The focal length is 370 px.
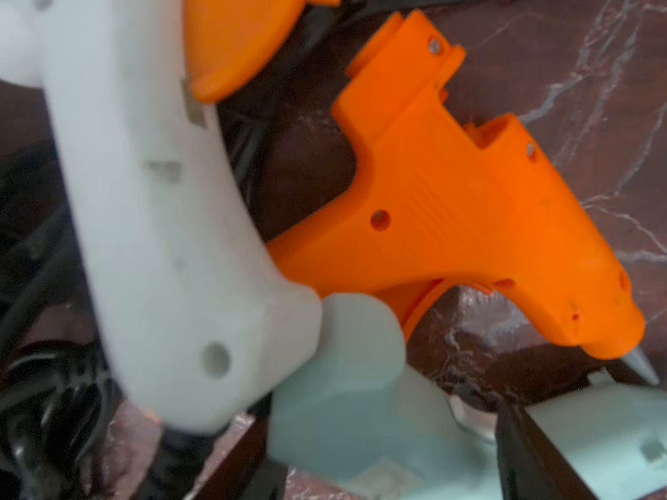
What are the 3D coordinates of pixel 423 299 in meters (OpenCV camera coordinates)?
(0.025, 0.012, 0.100)

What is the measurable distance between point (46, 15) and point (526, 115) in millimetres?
106

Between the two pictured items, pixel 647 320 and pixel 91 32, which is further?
pixel 647 320

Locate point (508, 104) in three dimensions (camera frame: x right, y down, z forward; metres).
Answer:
(0.049, -0.038, 0.095)

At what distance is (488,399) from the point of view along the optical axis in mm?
129

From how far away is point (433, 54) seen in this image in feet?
0.247

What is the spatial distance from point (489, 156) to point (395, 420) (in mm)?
57

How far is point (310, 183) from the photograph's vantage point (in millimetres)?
108

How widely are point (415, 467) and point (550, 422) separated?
53mm

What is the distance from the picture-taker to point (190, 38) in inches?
2.69

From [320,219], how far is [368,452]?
4.8 centimetres

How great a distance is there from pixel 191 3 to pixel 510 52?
7.7cm

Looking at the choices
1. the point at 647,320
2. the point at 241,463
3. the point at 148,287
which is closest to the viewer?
the point at 148,287

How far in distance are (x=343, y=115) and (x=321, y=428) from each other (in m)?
0.059

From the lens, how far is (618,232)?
10.5cm

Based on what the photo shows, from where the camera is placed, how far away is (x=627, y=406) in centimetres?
10.4

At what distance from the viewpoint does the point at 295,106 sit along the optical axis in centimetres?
10.1

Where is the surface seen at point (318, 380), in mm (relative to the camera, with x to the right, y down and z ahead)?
(-2, 22, 73)

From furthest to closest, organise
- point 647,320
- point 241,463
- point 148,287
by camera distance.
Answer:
1. point 647,320
2. point 241,463
3. point 148,287

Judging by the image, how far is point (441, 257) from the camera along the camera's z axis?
8.7 cm

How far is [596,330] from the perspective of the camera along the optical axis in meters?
0.092

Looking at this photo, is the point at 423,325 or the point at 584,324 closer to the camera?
the point at 584,324
